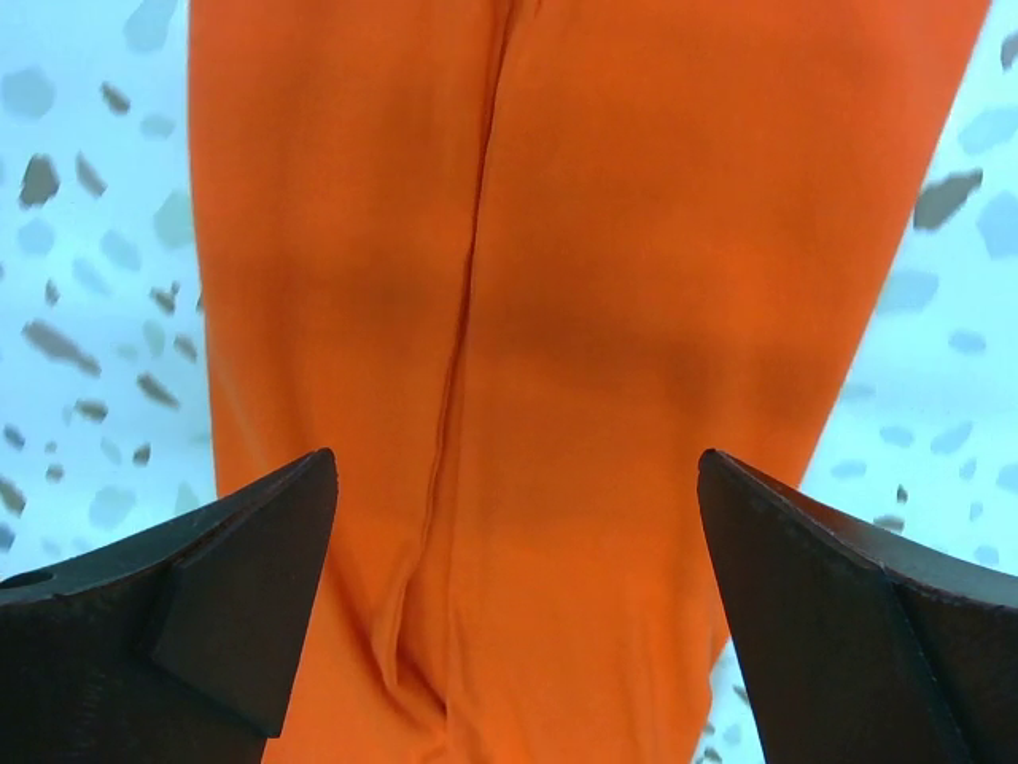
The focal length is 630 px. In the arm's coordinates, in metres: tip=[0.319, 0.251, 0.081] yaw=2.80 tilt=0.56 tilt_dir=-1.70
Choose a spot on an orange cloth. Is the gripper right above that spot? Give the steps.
Orange cloth: pixel (535, 250)
Where the gripper would land: (543, 383)
Gap right in the image ≈ -0.003 m
Gap up in the image ≈ 0.044 m
Image right, in the arm's axes = (cos(yaw), sin(yaw)) = (cos(2.80), sin(2.80)) = (-0.942, 0.335)
Image up, in the arm's axes = (-sin(yaw), cos(yaw)) = (-0.335, -0.942)
Move = gap right × image right + gap up × image up = -0.003 × (-0.942, 0.335) + 0.044 × (-0.335, -0.942) = (-0.012, -0.042) m
Goal = tip + move = (0.319, 0.251) + (-0.012, -0.042) = (0.307, 0.209) m
Length of the move = √((-0.012)² + (-0.042)²) = 0.044 m
Lined up (within 0.02 m)? 0.044 ≥ 0.02, so no
